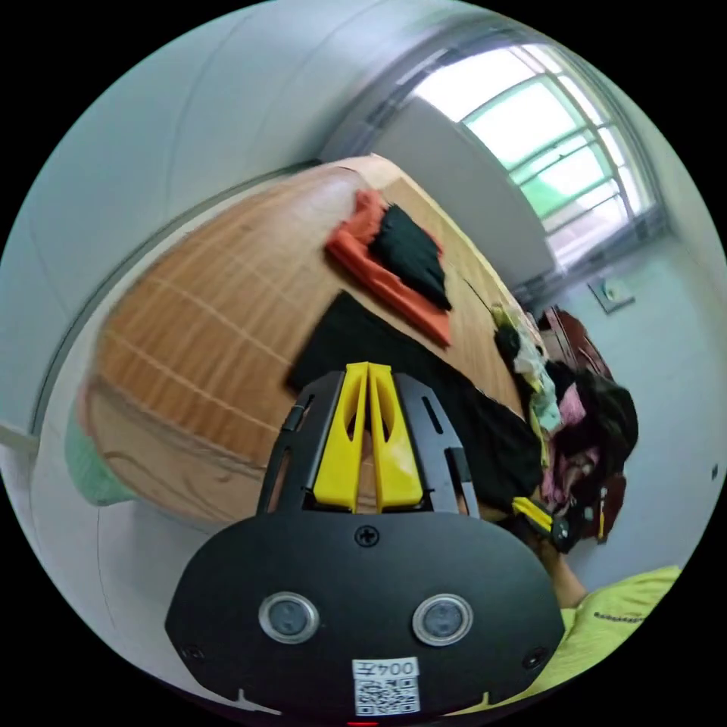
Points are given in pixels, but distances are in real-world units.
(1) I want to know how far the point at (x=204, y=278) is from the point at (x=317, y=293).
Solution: Close to 0.147 m.
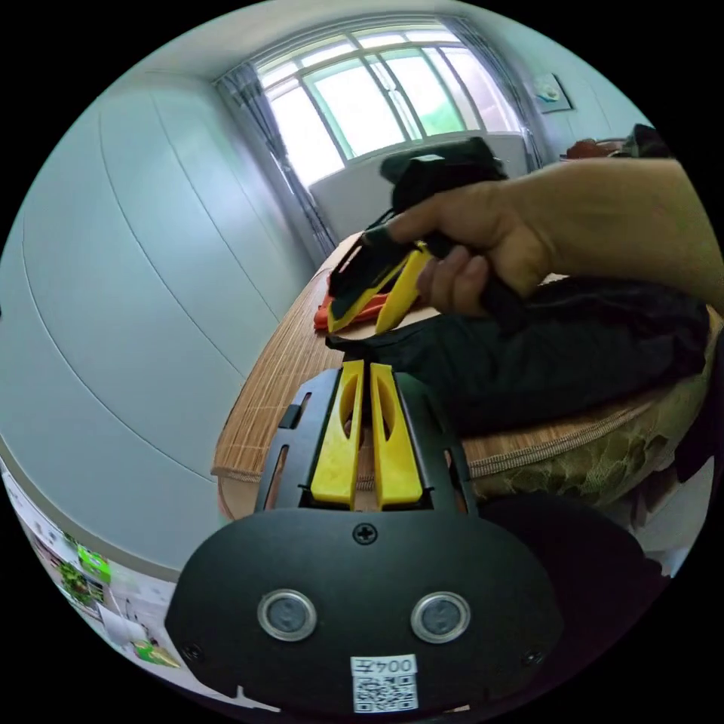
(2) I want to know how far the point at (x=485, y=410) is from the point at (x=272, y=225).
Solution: Close to 2.183 m.
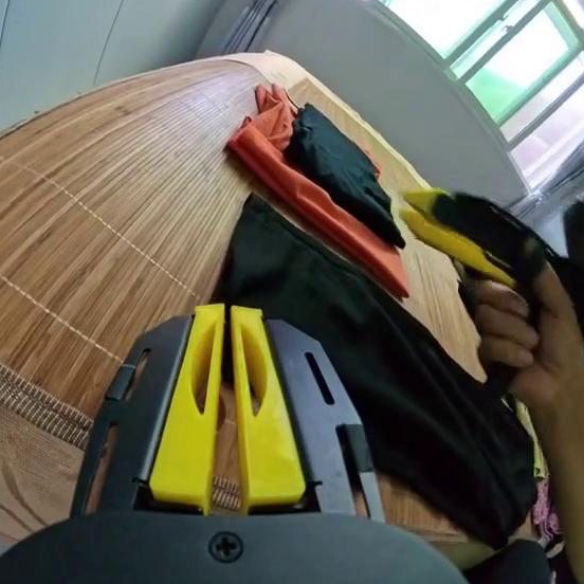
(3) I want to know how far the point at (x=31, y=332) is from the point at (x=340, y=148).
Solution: Close to 0.543 m.
